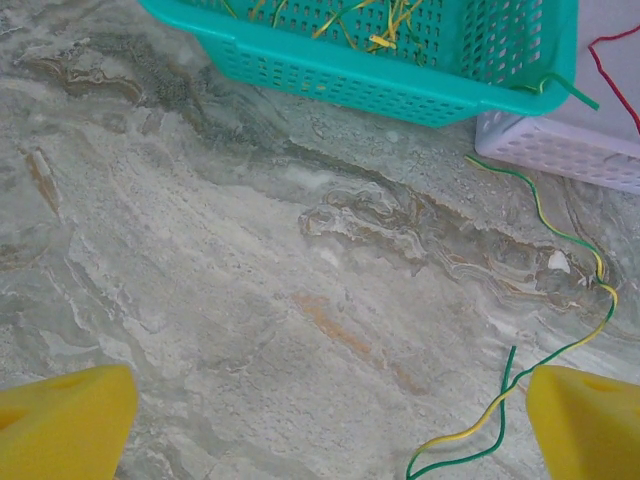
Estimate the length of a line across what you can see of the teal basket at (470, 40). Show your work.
True size: about 23.8 cm
Edges: (215, 63), (575, 63)
Apparent size = 575 - 215 = 360 px
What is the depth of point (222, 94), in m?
0.306
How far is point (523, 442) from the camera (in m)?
0.301
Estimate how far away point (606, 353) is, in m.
0.327
